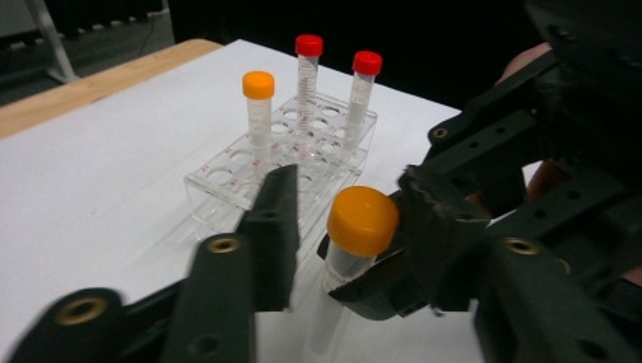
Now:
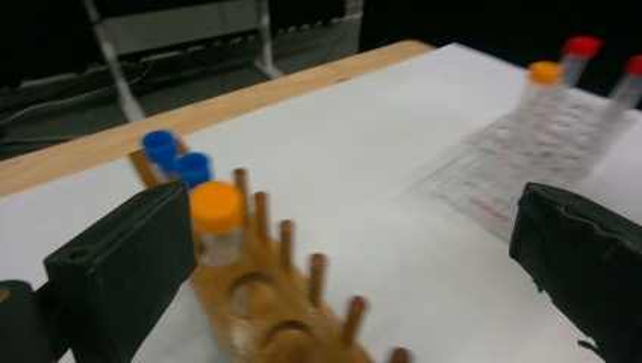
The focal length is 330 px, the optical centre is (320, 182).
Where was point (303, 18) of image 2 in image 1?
[108, 14]
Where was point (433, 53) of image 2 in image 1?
[215, 54]
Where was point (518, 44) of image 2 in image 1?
[323, 31]
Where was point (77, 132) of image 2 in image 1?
out of view
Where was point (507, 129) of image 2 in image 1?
[242, 154]
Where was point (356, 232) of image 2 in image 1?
hidden
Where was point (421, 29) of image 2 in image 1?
[235, 21]
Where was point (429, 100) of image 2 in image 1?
[202, 113]
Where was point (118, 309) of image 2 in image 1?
on the gripper
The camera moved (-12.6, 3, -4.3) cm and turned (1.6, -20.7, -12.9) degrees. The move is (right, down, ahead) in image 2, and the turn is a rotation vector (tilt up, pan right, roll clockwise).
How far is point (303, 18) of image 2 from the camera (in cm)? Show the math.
Same point in image 1: (108, 14)
Lens distortion: small
Corrected for the turn = (108, 14) rotated by (-1.6, 20.7, 12.9) degrees = (285, 20)
Parallax in x = 285 - 303 = -18 px
Pixels from centre = 285 - 320 = -35 px
Depth = (focal length * move right - pixels from centre * move ahead) / parallax = (330 * (-12.6) - (-35) * (-4.3)) / (-18) = (-4158 - 150.5) / (-18) = -4308.5 / (-18) = 239.4 cm
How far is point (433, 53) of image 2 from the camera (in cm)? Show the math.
Same point in image 1: (215, 54)
Lens distortion: small
Corrected for the turn = (215, 54) rotated by (-1.6, 20.7, 12.9) degrees = (366, 62)
Parallax in x = 366 - 433 = -67 px
Pixels from centre = 366 - 320 = 46 px
Depth = (focal length * move right - pixels from centre * move ahead) / parallax = (330 * (-12.6) - 46 * (-4.3)) / (-67) = (-4158 - (-197.8)) / (-67) = -3960.2 / (-67) = 59.1 cm
